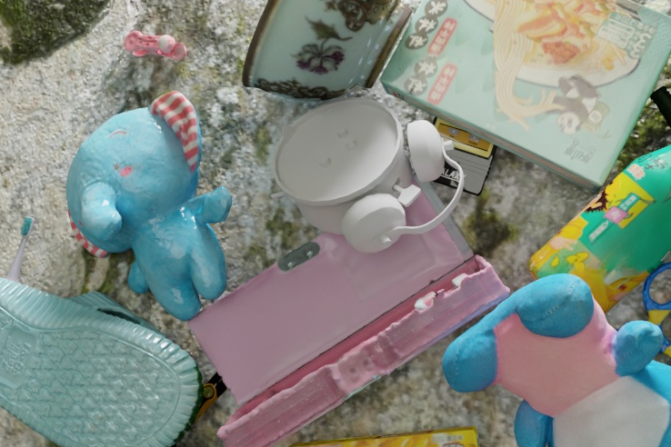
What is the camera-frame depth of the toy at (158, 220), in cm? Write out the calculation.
Edge pixels: (177, 91), (178, 319)
Physical size across the line of sight ≈ 18.5 cm
Size in the image = √((178 - 177)² + (319 - 91)²) = 228 px
Focal length ≈ 830 px
Depth = focal length · physical size / size in the image = 830 · 18.5 / 228 = 67.3 cm
